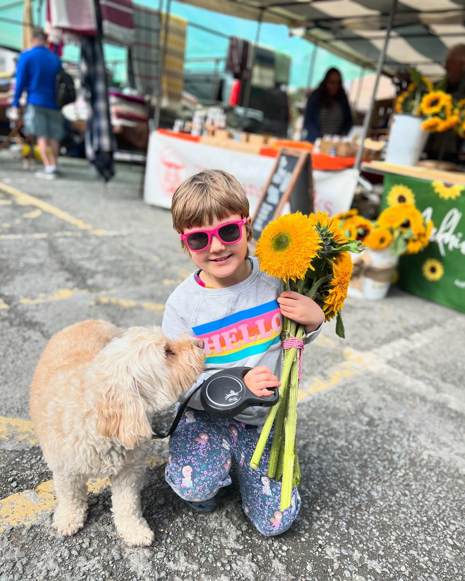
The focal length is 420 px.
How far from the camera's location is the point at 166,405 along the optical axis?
5.24 feet

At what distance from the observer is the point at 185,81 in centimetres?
1634

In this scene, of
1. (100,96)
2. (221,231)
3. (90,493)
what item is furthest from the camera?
(100,96)

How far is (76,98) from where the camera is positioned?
822 centimetres

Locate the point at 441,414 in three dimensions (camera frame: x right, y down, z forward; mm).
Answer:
(1464, 873, 2973)

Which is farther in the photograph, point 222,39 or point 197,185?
point 222,39

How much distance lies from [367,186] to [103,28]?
824cm

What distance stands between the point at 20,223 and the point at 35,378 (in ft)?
13.8

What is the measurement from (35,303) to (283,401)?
271cm

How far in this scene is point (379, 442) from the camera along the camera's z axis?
2.63 m

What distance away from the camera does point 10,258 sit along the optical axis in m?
4.48

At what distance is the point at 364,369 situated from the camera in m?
3.42

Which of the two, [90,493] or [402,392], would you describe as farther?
[402,392]

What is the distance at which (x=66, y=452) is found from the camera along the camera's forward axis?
1.59 metres

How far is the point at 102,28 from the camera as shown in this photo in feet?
24.1

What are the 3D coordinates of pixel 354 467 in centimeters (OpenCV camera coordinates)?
(70, 101, 242)

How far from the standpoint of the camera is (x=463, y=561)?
192cm

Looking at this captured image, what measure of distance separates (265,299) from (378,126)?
6.84m

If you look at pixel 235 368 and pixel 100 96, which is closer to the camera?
pixel 235 368

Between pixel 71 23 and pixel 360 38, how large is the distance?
6.02 metres

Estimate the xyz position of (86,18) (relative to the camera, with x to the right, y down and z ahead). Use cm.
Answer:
(-242, -449, 699)

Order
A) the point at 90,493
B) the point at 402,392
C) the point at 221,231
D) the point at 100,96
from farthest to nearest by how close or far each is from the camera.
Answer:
the point at 100,96, the point at 402,392, the point at 90,493, the point at 221,231

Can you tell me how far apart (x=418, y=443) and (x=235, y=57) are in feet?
39.2
